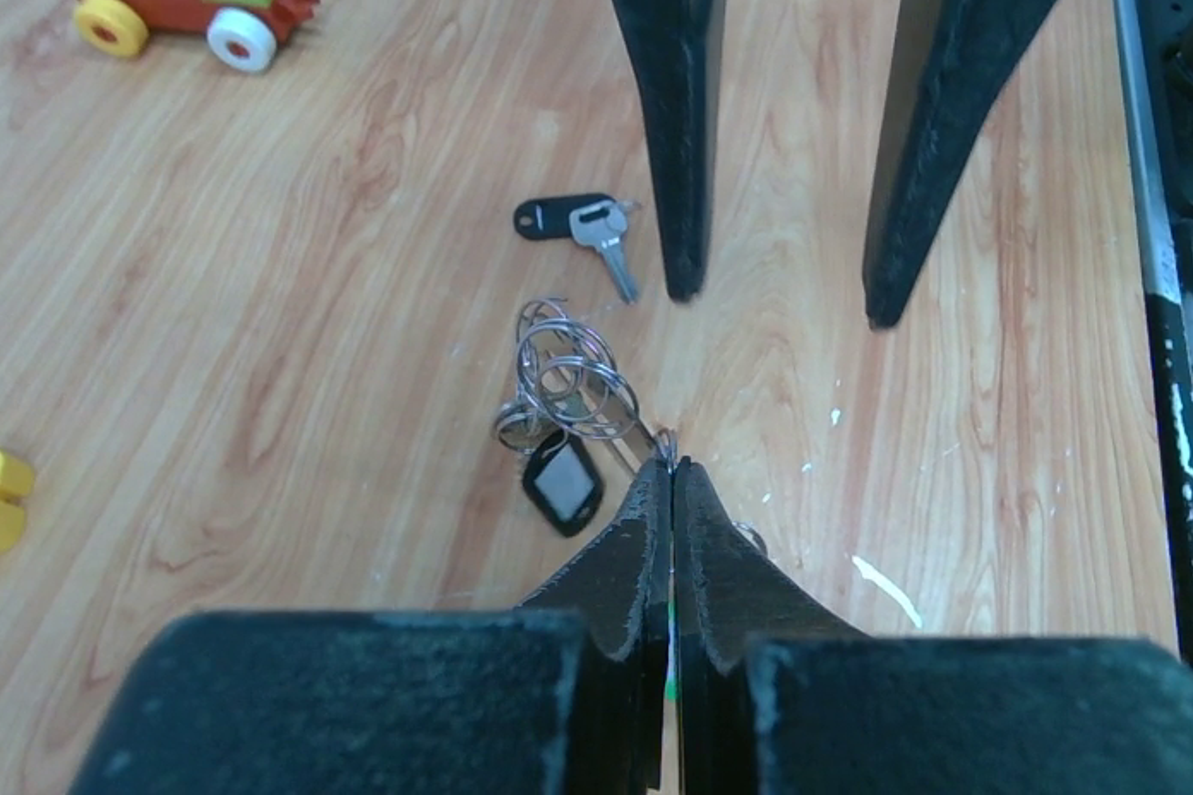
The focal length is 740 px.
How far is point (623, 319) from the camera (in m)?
0.320
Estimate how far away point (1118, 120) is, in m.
0.393
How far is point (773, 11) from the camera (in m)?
0.412
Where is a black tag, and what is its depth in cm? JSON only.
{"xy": [559, 477], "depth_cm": 27.9}
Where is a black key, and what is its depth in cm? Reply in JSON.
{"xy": [539, 220], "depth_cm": 33.6}
